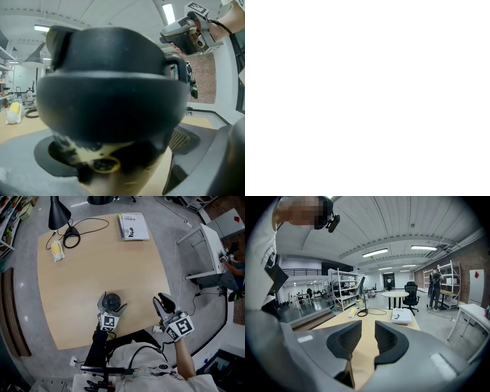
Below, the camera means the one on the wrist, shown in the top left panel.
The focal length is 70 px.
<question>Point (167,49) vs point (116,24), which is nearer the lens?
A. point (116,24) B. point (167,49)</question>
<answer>A. point (116,24)</answer>
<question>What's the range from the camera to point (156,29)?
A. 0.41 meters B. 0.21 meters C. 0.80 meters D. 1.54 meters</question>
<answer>D. 1.54 meters</answer>
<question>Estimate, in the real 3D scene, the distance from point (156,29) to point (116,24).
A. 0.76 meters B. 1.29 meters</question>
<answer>B. 1.29 meters</answer>
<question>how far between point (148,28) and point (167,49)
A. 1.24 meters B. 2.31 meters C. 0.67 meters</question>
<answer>A. 1.24 meters</answer>
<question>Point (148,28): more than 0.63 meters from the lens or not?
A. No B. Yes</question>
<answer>B. Yes</answer>
